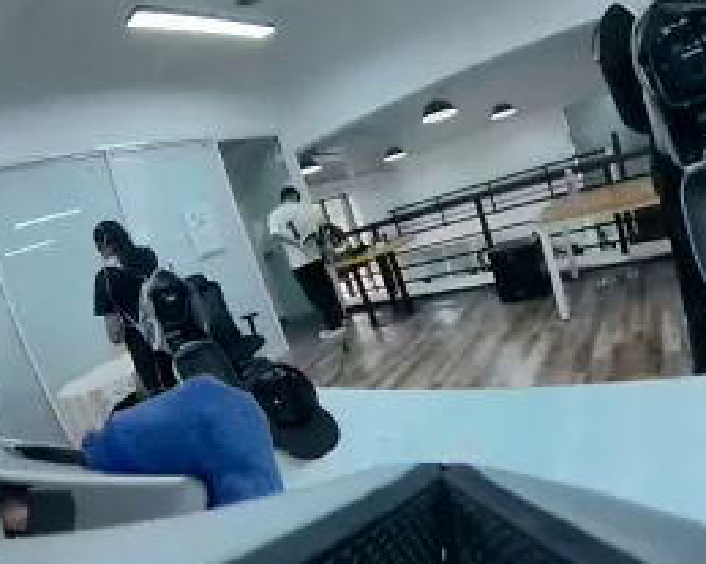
depth of point (235, 311)
Use m.
That's 4.03 meters.
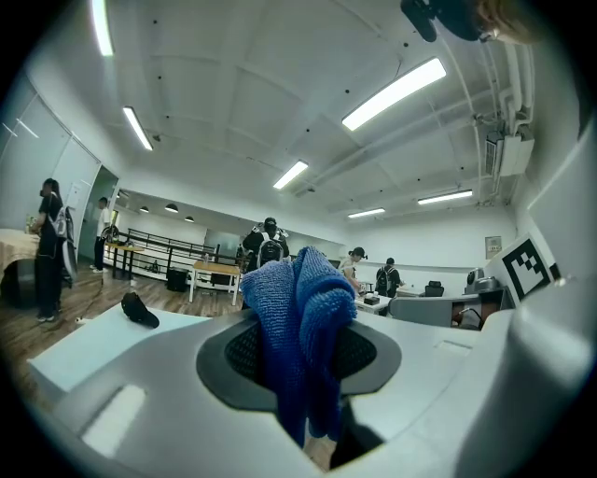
depth of point (260, 178)
Use m.
That's 4.11 meters.
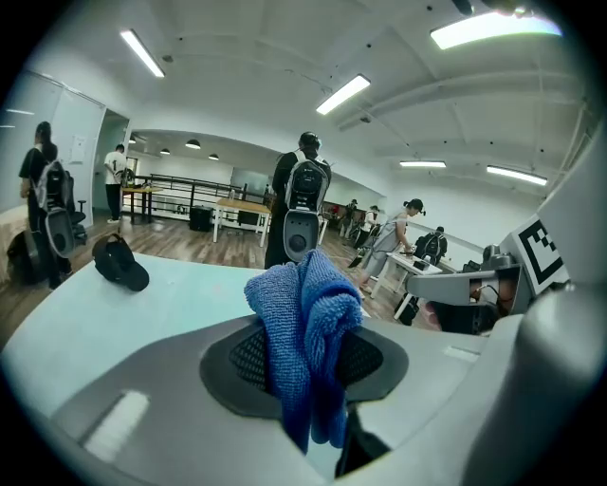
depth of point (403, 166)
Use m.
That's 4.14 meters.
